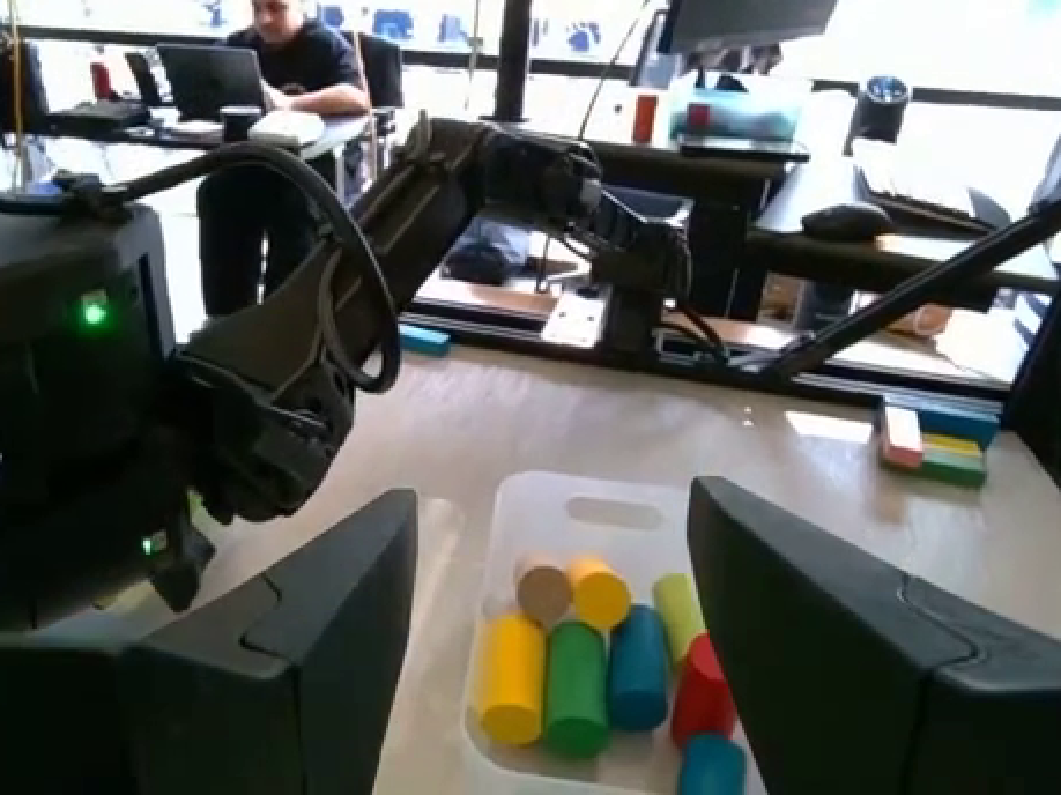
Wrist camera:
(1) Someone says the green block at (946, 467) is nearer to the camera than the red block at (706, 715). Are they right?
[A] yes
[B] no
Solution: B
(2) If the two were slid sideways, each keeping its distance from the camera, until they overlapped in the picture, which of the red block at (706, 715) or the green block at (946, 467) would be on top?
[A] the green block
[B] the red block
Solution: B
(3) If the camera image is displayed rotated a half-turn, which side, left or right, would the yellow cylinder at (514, 652) be on relative to the green block at (946, 467)?
[A] left
[B] right
Solution: B
(4) A gripper sweeps horizontally across the image from the left edge to the right edge. Which does it pass first, the green block at (946, 467) or the red block at (706, 715)?
[A] the green block
[B] the red block
Solution: B
(5) With a dark bar growing down from the image's top, would the green block at (946, 467) stay uncovered longer than the yellow cylinder at (514, 652)?
[A] yes
[B] no
Solution: B
(6) A guess about which side of the red block at (706, 715) the yellow cylinder at (514, 652) is on turned out correct. Which side was guessed, right or left?
[A] right
[B] left
Solution: B
